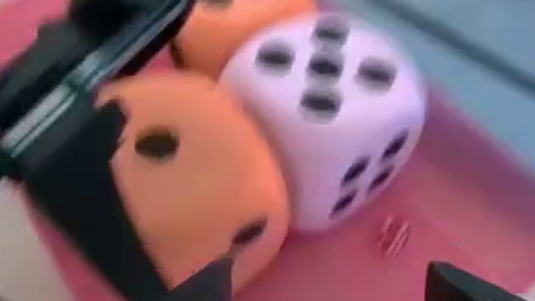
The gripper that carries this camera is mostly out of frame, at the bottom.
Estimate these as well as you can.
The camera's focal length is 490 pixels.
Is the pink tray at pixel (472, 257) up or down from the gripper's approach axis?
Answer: down
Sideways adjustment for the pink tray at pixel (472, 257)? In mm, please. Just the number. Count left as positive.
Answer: -88
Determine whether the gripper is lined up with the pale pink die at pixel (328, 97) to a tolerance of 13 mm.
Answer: no
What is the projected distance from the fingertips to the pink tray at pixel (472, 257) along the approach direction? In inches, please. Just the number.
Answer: 5.6
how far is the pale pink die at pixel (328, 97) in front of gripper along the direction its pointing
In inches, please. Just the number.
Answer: 4.6
